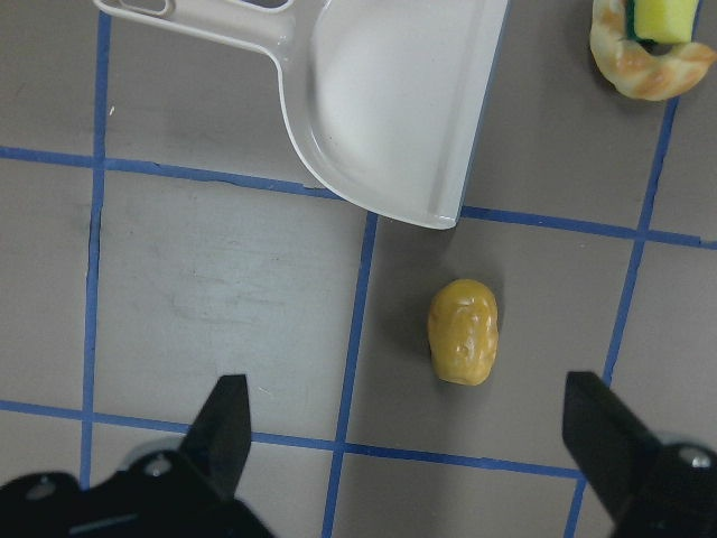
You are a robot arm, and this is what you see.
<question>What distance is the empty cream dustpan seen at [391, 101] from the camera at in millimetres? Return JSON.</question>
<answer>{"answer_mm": 426}</answer>
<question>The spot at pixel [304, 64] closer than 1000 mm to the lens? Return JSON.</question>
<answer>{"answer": true}</answer>
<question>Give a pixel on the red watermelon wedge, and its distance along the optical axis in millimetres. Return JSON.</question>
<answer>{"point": null, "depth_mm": null}</answer>
